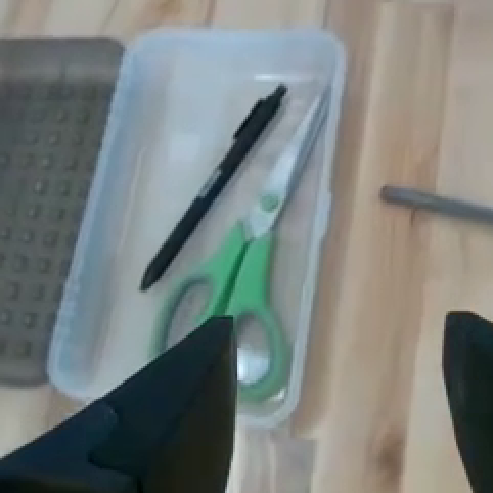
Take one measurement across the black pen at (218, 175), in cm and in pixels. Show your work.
Real size ≈ 14.1 cm
Edges: (141, 286), (281, 87)
Apparent size = √((281 - 141)² + (286 - 87)²) = 243 px
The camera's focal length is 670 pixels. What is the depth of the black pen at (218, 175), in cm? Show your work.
Depth = focal length · real size / apparent size = 670 · 14.1 / 243 = 38.9 cm
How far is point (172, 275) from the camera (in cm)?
37.7
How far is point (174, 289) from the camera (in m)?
0.366
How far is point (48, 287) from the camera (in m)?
0.397
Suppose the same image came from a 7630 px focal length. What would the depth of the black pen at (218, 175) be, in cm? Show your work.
Depth = focal length · real size / apparent size = 7630 · 14.1 / 243 = 442.7 cm
